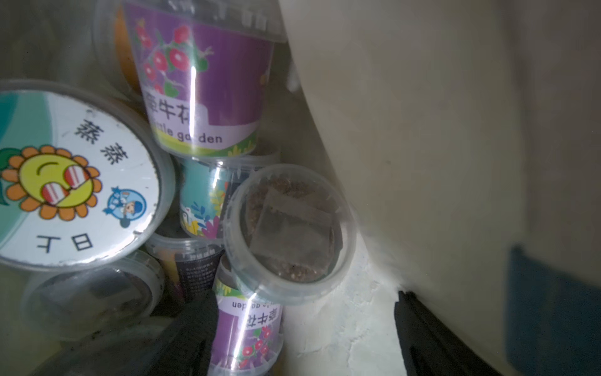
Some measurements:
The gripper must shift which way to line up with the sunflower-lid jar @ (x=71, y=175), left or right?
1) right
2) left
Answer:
2) left
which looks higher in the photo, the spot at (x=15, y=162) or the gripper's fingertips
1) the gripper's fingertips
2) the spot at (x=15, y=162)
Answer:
2) the spot at (x=15, y=162)
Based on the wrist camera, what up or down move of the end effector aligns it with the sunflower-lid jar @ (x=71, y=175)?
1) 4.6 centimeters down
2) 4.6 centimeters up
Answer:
2) 4.6 centimeters up
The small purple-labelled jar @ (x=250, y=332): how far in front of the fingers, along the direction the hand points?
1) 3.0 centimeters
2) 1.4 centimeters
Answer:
2) 1.4 centimeters
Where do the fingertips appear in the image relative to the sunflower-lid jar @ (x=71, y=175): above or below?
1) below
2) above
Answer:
1) below
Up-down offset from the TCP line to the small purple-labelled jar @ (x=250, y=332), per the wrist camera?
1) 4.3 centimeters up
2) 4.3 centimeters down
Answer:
2) 4.3 centimeters down
